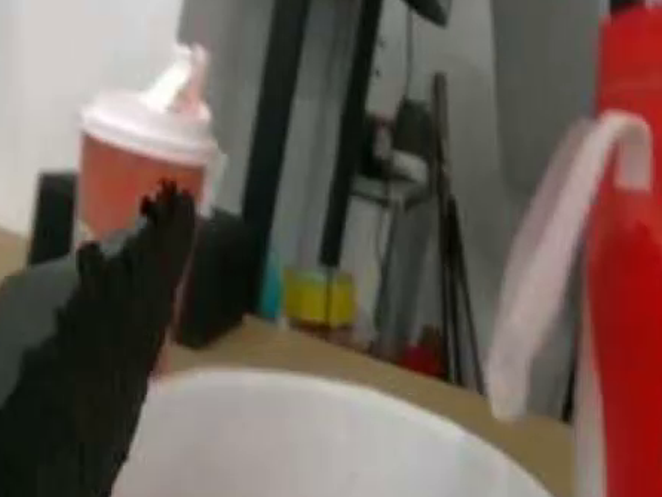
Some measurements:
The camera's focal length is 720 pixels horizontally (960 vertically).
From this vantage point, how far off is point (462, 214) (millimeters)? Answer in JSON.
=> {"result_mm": 2926}
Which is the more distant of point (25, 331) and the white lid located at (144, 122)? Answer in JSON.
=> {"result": "white lid located at (144, 122)"}
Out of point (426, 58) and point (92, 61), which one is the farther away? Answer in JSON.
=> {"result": "point (426, 58)"}
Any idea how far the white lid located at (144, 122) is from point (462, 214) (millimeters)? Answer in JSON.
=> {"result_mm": 2542}
